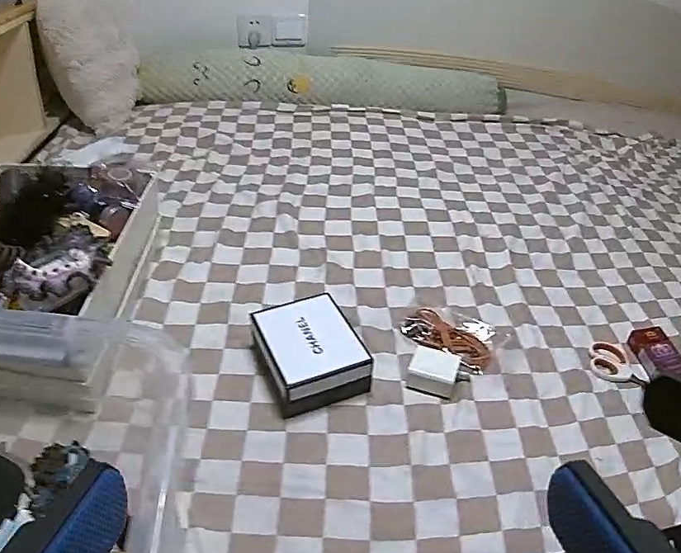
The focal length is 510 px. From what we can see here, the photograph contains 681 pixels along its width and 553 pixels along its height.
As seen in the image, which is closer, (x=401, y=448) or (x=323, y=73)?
(x=401, y=448)

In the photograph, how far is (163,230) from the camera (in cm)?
70.2

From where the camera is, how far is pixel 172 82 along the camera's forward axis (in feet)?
3.48

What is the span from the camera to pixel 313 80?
1102mm

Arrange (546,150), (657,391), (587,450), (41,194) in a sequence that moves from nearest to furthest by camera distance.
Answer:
(657,391)
(587,450)
(41,194)
(546,150)

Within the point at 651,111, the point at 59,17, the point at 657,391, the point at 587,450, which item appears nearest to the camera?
the point at 657,391

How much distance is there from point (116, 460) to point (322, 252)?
15.06 inches

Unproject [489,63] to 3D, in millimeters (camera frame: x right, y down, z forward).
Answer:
(386, -563, 1205)

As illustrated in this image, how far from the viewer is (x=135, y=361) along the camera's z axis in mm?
274

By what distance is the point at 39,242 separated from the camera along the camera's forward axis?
458mm

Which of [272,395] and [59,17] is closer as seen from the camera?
[272,395]

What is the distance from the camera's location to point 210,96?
42.51 inches

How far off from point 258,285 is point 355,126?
528mm

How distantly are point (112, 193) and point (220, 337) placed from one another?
0.22 m

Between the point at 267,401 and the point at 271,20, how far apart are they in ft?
3.23

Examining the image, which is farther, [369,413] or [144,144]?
[144,144]

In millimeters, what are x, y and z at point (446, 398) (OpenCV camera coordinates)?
(109, 123, 500)

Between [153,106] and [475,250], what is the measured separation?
2.593 feet

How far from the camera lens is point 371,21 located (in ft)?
3.72

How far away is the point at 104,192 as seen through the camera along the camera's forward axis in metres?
0.56

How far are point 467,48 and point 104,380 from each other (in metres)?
1.14

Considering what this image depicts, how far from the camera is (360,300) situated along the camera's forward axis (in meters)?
0.61

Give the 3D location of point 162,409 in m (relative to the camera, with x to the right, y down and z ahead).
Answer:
(-0.089, 0.065, 0.236)
